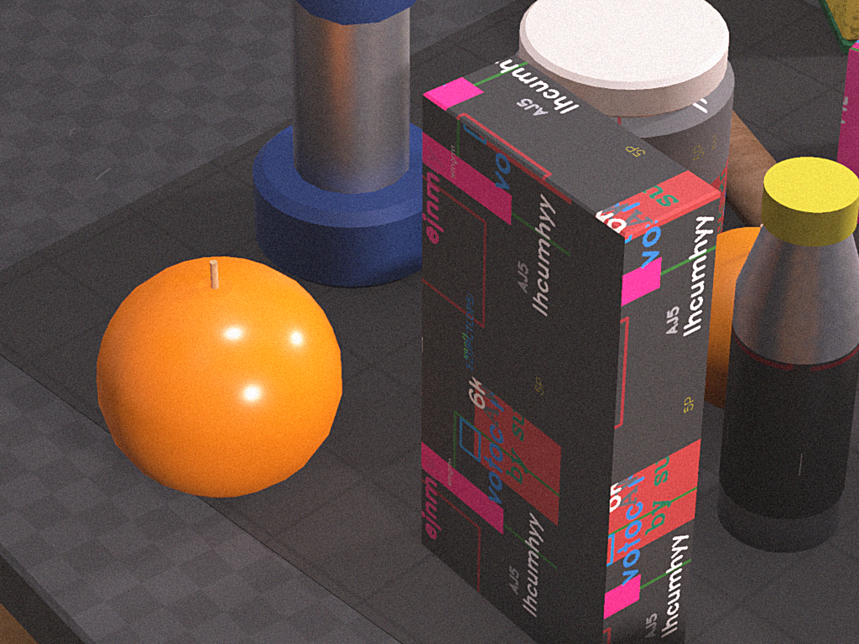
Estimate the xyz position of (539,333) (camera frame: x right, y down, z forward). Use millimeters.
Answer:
(33, 3, 849)

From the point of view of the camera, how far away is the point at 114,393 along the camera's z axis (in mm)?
946

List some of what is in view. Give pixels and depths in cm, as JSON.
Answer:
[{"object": "box", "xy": [561, 358], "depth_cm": 84.4}]

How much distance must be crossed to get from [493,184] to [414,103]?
33.9cm

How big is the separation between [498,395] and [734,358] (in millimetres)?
90

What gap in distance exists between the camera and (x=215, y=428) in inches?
36.70

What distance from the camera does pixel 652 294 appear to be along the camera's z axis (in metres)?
0.815

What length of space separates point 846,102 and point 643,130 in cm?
11.5

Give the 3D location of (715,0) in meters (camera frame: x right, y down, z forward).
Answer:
(0.123, -0.139, 1.236)

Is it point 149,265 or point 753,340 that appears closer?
point 753,340

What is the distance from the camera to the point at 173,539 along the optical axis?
963 millimetres

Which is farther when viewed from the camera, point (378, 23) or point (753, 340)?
point (378, 23)

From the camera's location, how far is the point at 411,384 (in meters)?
1.028

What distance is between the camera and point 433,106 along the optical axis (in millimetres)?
848

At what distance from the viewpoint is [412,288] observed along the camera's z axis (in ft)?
3.520

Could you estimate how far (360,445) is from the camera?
3.284 feet

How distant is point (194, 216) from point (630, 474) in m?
0.309

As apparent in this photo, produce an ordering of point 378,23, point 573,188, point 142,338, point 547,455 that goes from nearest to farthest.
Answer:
point 573,188
point 547,455
point 142,338
point 378,23
